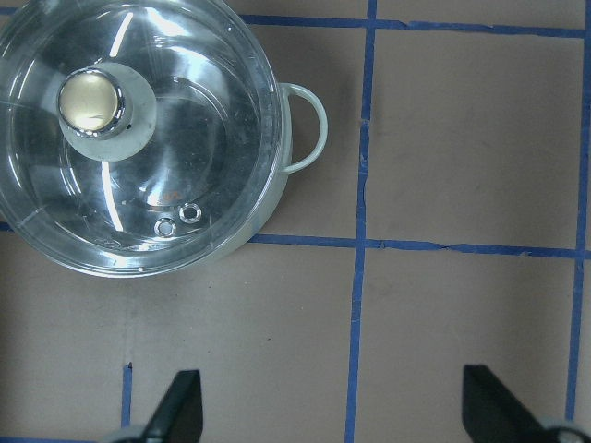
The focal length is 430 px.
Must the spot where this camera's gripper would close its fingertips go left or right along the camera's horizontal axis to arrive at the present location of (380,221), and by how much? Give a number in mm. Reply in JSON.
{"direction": "right", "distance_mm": 76}

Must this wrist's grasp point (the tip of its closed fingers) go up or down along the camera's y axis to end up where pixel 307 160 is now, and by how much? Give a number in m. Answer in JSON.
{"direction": "up", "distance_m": 0.107}

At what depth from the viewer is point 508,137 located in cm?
46.2

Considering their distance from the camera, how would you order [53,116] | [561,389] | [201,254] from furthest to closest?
[561,389] > [53,116] > [201,254]

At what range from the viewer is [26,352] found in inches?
18.51

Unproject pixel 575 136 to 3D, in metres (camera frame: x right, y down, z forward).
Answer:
(0.298, -0.089, 0.461)

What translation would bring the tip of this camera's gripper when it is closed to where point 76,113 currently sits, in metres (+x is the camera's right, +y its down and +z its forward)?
(-0.155, -0.127, 0.114)

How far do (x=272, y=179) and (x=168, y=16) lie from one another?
17.0 centimetres

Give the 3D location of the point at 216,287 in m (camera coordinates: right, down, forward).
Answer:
(-0.092, 0.075, 0.467)

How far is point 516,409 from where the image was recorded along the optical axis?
115 mm

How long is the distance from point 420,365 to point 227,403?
0.703 ft

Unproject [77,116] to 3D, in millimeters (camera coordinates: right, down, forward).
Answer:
(-144, -66, 274)

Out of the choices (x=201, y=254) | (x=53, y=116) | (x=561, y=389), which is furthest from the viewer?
(x=561, y=389)

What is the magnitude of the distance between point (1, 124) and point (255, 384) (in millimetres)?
345

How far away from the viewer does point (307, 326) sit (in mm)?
465

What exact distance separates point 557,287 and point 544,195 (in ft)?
0.332

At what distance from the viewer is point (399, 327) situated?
46.4 centimetres

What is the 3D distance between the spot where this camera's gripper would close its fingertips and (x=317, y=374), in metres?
0.324

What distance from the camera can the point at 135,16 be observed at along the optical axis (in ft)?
1.206

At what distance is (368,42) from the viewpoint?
1.520ft

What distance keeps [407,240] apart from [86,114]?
330 mm

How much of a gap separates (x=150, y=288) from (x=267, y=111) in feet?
0.817

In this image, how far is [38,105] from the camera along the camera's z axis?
359mm

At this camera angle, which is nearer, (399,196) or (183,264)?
(183,264)

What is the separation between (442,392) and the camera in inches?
18.22

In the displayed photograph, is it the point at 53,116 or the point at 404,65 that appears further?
the point at 404,65

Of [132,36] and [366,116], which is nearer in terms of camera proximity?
[132,36]
